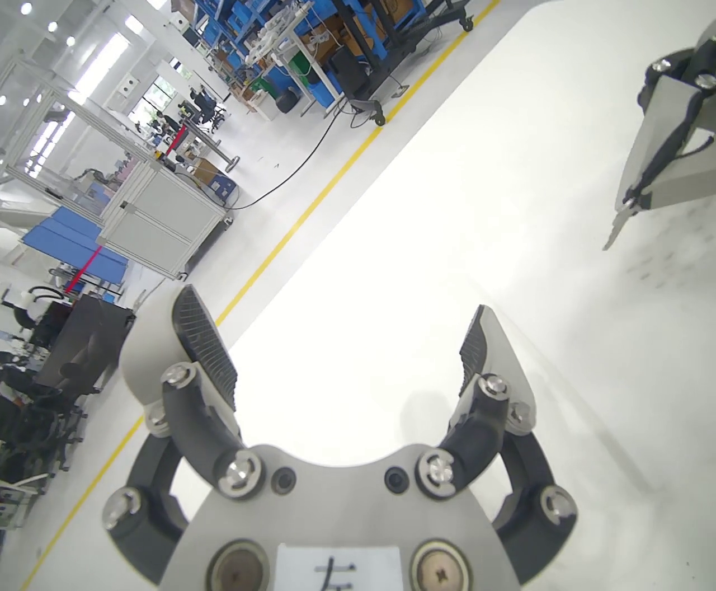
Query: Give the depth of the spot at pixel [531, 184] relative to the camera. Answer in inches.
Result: 10.5
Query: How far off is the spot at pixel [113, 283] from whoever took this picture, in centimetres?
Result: 528.8
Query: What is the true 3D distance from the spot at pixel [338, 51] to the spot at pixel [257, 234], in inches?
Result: 59.3
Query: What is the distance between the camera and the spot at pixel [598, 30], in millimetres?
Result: 295
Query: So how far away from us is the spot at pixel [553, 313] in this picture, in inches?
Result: 8.2
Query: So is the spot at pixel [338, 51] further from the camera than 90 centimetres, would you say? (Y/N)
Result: Y
